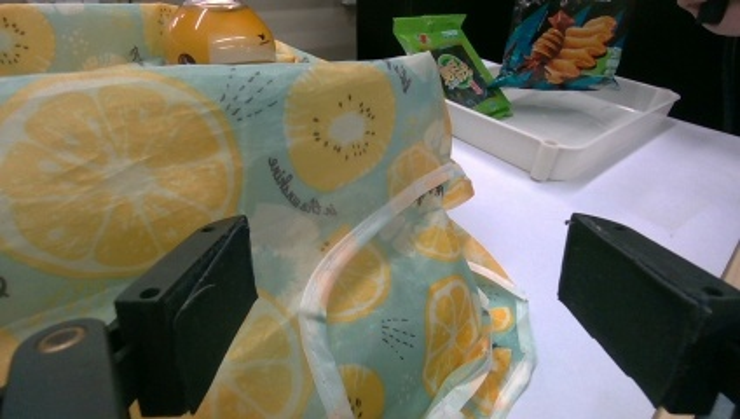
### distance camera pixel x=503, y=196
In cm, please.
I'd estimate 33.1cm.

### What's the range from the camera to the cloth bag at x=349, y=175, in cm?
Depth: 14.6cm.

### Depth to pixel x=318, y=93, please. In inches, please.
Roughly 5.1in from the viewpoint.

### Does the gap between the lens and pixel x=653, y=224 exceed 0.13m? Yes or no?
Yes

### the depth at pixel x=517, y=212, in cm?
Roughly 31.3cm.

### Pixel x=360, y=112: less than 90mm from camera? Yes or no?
No

